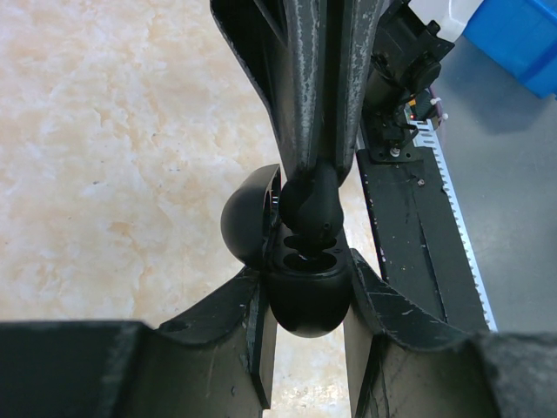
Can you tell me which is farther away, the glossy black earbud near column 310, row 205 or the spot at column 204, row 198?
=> the spot at column 204, row 198
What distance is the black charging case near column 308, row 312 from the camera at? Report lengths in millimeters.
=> 98 mm
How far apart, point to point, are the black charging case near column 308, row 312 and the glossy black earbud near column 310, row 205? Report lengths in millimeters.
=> 28 mm
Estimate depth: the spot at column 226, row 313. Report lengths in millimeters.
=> 83 mm
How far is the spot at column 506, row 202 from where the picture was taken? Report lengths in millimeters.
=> 502 mm
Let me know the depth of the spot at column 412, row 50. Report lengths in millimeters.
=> 395 mm
